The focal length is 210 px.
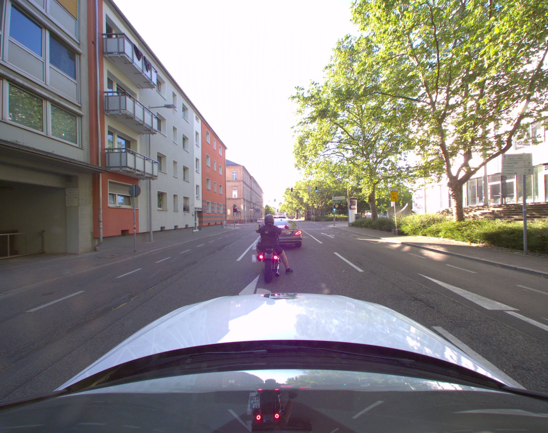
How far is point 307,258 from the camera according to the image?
7340 mm

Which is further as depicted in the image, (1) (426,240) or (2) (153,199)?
(2) (153,199)

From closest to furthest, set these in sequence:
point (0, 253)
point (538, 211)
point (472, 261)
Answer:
point (472, 261) → point (0, 253) → point (538, 211)

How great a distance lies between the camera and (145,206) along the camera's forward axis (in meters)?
12.9

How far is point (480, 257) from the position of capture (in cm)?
713

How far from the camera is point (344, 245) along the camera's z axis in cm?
1054

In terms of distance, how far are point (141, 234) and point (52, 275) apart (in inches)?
277

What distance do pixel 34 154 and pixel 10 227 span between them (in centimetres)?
545

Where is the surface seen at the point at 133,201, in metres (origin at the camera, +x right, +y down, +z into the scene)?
(-8.65, -0.79, 12.28)

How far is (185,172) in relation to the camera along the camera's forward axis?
754 inches

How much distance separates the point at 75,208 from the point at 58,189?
4.24 feet

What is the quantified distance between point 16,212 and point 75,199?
2.90 m

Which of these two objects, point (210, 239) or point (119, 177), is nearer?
point (119, 177)

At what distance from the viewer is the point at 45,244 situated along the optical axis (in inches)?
356

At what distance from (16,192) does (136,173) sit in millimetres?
4656

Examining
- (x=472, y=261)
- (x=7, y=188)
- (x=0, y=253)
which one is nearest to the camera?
(x=472, y=261)

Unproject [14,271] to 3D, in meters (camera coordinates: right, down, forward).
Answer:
(-8.12, 1.71, 6.31)

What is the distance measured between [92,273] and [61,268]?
1390 millimetres

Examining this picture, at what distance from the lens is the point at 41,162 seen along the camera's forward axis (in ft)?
23.9

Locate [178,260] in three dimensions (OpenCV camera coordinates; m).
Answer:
(-3.79, 1.71, 7.86)

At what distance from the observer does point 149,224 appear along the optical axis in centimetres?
1321

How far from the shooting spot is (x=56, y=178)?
27.9ft

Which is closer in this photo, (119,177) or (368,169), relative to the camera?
(119,177)
